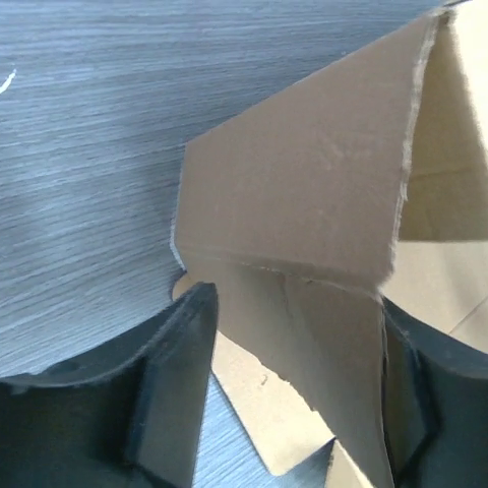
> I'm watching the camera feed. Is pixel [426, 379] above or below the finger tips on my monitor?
below
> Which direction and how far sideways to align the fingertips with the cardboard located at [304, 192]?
0.6 centimeters to the right
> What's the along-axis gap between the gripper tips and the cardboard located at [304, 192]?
0.9 centimeters
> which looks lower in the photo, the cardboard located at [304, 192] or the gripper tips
the gripper tips
